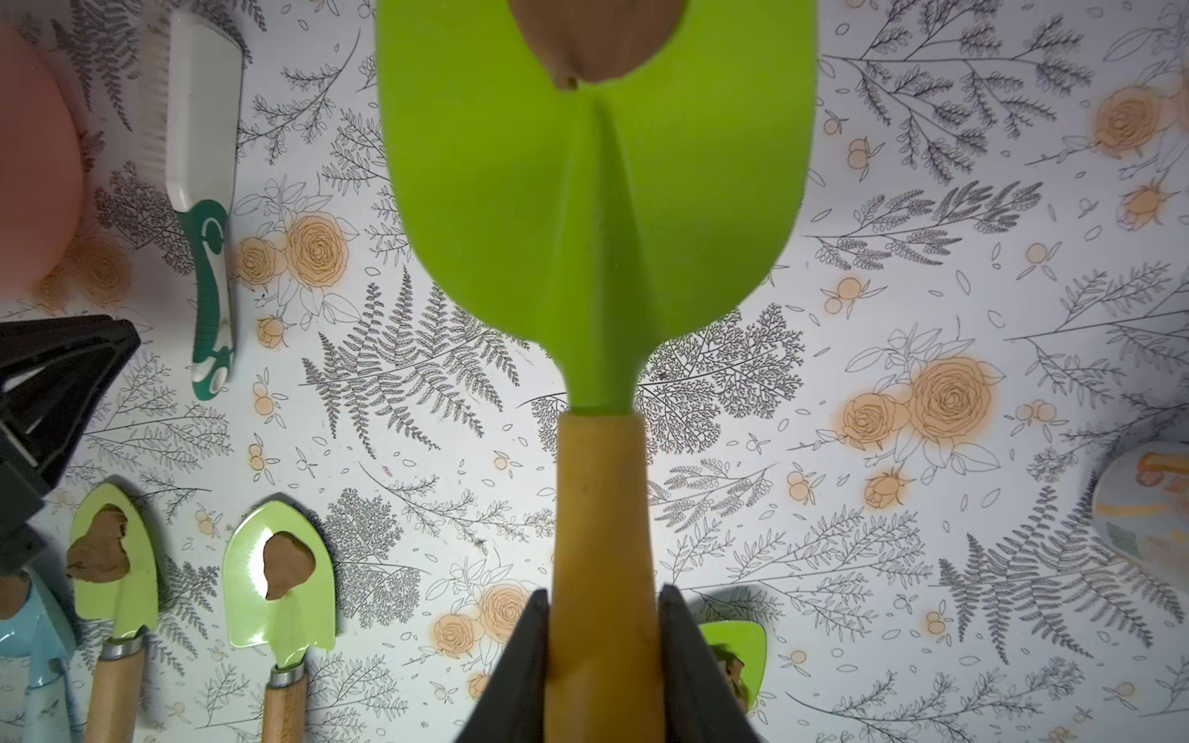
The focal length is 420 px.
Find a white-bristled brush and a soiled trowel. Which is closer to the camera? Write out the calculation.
White-bristled brush: at (192, 60), depth ≈ 22.9 cm
Soiled trowel: at (278, 574), depth ≈ 27.2 cm
Comparison: 22.9 < 27.2
Closer: white-bristled brush
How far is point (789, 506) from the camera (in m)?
0.237
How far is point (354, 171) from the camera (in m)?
0.237
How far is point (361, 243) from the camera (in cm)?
24.2
